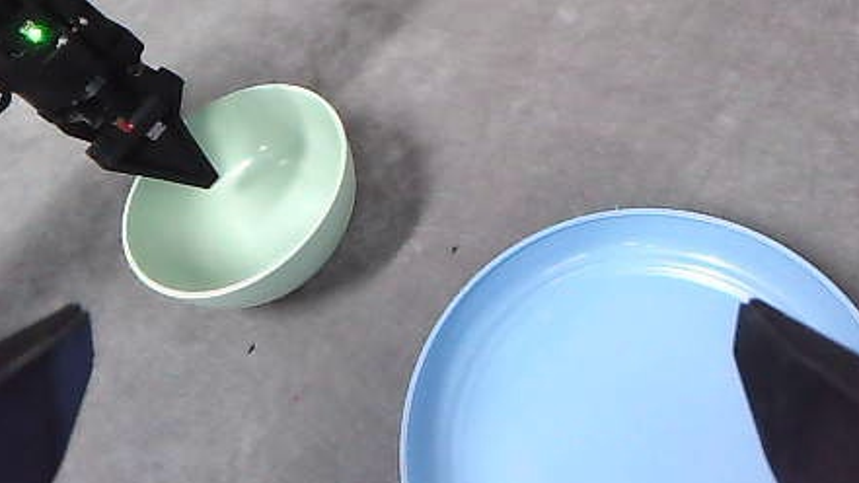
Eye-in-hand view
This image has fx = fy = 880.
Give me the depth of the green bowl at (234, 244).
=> Roughly 52.1 cm
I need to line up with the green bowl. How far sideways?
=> Left: 10.6 cm
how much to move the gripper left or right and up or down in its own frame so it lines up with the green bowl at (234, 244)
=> Left: 10.6 cm, then down: 18.6 cm
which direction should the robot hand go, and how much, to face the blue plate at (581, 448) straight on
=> Right: 7.1 cm, then down: 19.6 cm
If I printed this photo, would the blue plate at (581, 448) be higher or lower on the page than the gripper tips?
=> Lower
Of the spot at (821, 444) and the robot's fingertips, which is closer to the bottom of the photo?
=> The spot at (821, 444)
